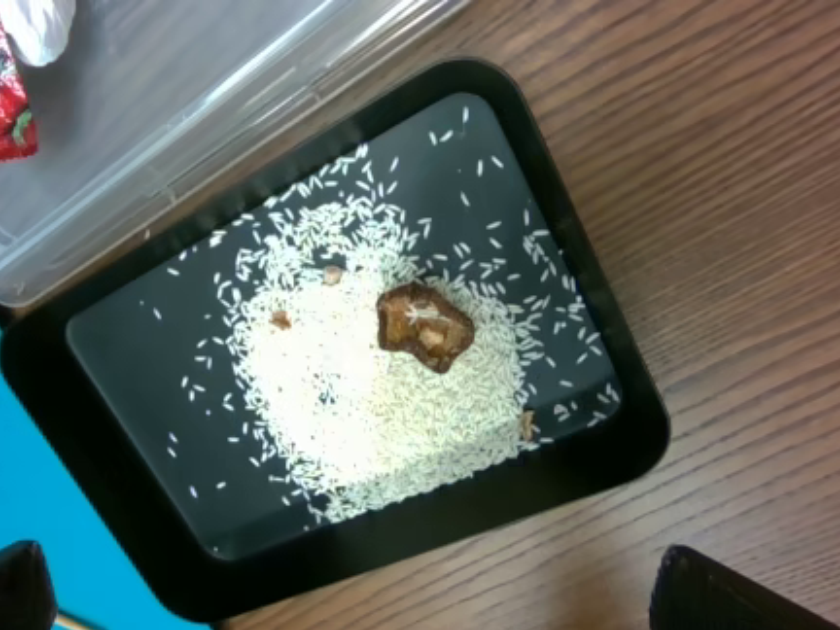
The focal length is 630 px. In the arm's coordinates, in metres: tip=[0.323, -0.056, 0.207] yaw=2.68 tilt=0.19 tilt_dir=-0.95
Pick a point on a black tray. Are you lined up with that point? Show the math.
Black tray: at (222, 566)
Where the gripper would land: (428, 273)
Gap right in the image ≈ -0.112 m
Gap up in the image ≈ -0.177 m
Image right, in the arm's axes = (cos(yaw), sin(yaw)) = (cos(2.68), sin(2.68)) = (-0.895, 0.445)
Image up, in the arm's axes = (-sin(yaw), cos(yaw)) = (-0.445, -0.895)
Move = gap right * image right + gap up * image up = -0.112 * (-0.895, 0.445) + (-0.177) * (-0.445, -0.895) = (0.179, 0.109) m
Target = tip + move = (0.323, -0.056) + (0.179, 0.109) = (0.502, 0.053) m
Length of the move = sqrt(0.179^2 + 0.109^2) = 0.210 m
Lined up (within 0.02 m)? 0.210 >= 0.02, so no
